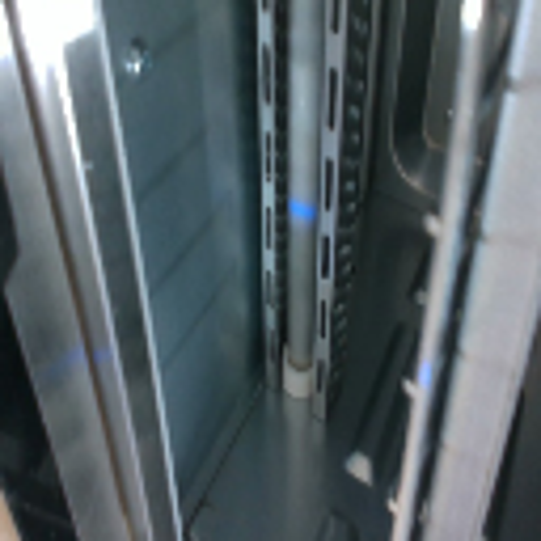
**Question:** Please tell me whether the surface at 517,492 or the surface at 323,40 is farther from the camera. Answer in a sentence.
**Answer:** Between the surface at 323,40 and the surface at 517,492, the one that lies farther from the camera is the surface at 517,492.

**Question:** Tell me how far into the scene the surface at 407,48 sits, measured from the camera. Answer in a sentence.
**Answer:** The surface at 407,48 has a depth from the camera of 300 mm.

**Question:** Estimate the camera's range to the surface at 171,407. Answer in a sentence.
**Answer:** The range from the camera to the surface at 171,407 is 177 mm.

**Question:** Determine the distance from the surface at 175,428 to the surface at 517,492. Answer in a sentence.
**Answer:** As the crow flies, the surface at 175,428 to the surface at 517,492 is 136 mm.

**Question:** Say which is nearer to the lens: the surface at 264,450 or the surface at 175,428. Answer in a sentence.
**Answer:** In the comparison between the surface at 264,450 and the surface at 175,428, the closer to the camera is the surface at 175,428.

